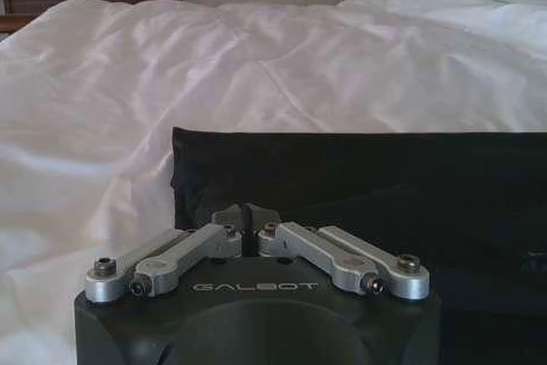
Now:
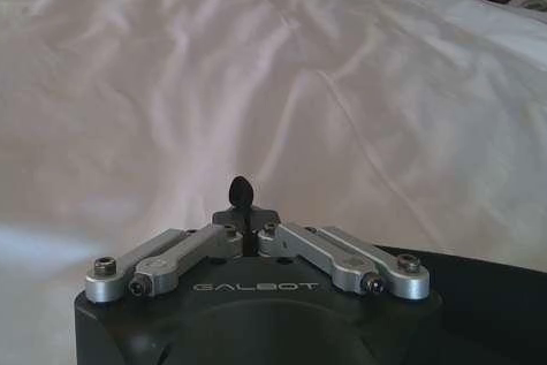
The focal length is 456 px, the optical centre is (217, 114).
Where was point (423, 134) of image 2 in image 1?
[339, 84]
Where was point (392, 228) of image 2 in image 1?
[297, 131]
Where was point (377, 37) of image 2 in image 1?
[317, 33]
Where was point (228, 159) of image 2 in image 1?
[185, 116]
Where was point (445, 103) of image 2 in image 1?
[363, 64]
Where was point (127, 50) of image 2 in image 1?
[110, 72]
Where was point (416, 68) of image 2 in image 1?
[346, 47]
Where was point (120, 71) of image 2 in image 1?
[107, 85]
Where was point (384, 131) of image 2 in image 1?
[306, 87]
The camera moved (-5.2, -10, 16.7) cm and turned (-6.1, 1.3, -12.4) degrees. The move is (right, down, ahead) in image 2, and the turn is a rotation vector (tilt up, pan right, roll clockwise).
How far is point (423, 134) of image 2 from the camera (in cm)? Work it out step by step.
Same point in image 1: (339, 84)
Lens distortion: small
Corrected for the turn = (339, 84) rotated by (6.1, -1.3, 12.4) degrees = (338, 61)
Parallax in x = 338 - 423 = -85 px
Pixels from centre = 338 - 217 = 121 px
Depth = (focal length * move right - pixels from centre * move ahead) / parallax = (456 * (-5.2) - 121 * 16.7) / (-85) = (-2371.2 - 2020.7) / (-85) = -4391.9 / (-85) = 51.7 cm
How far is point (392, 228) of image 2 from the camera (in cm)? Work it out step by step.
Same point in image 1: (297, 131)
Lens distortion: small
Corrected for the turn = (297, 131) rotated by (6.1, -1.3, 12.4) degrees = (286, 98)
Parallax in y = 98 - 228 = -130 px
Pixels from centre = 98 - 114 = -16 px
Depth = (focal length * move down - pixels from centre * move ahead) / parallax = (456 * (-10) - (-16) * 16.7) / (-130) = (-4560 - (-267.2)) / (-130) = -4292.8 / (-130) = 33.0 cm
